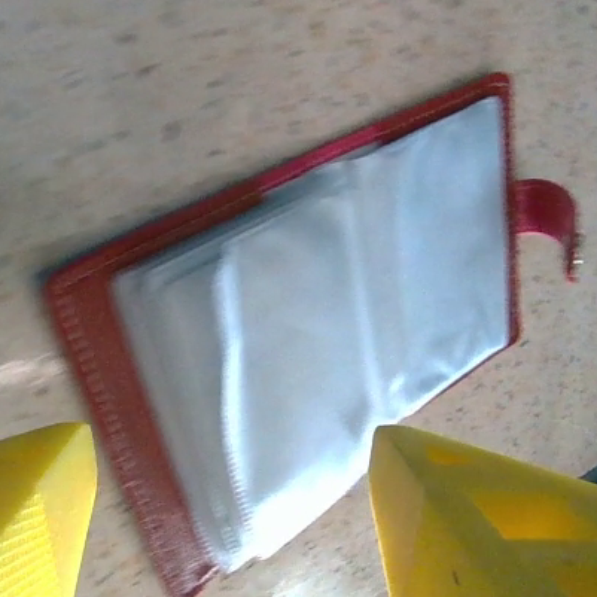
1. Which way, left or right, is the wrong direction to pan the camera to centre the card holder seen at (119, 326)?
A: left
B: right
B
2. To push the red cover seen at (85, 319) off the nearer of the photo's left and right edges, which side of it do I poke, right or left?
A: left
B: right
B
